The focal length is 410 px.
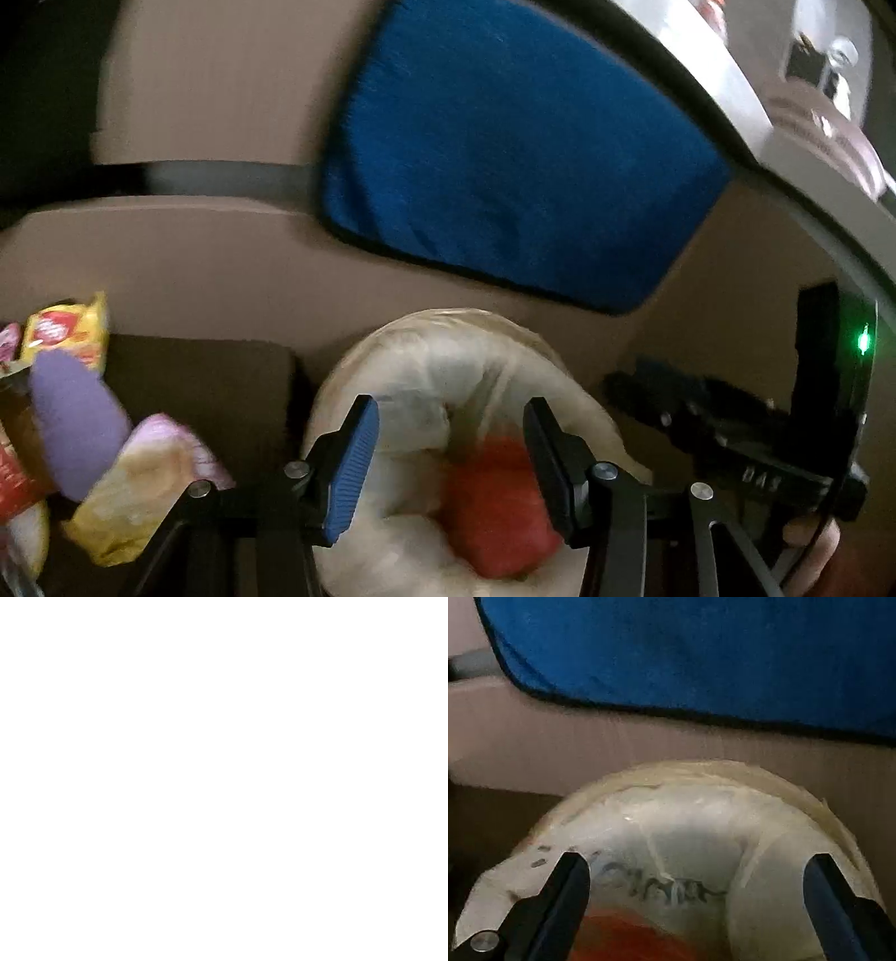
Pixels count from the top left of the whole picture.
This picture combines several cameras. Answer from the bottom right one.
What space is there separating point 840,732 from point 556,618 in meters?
0.170

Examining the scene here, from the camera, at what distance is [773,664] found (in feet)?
0.627

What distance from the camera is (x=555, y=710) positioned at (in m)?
0.278

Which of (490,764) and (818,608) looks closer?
(818,608)

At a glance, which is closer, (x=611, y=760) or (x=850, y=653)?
(x=850, y=653)

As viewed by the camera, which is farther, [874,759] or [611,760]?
[611,760]

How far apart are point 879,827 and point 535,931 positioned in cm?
23.7

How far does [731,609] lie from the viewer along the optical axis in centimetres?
17.8

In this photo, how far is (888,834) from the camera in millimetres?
249

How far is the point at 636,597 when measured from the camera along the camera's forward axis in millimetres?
190

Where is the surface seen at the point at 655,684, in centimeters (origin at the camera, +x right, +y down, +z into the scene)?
(-1.0, -5.3, 22.4)

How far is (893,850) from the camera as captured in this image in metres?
0.258

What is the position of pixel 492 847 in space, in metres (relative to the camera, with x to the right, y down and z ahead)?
(-0.152, 0.059, 0.317)

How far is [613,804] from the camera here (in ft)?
0.821

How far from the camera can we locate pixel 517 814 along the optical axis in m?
0.342

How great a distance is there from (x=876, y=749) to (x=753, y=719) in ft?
0.239

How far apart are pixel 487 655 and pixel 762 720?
0.687 ft
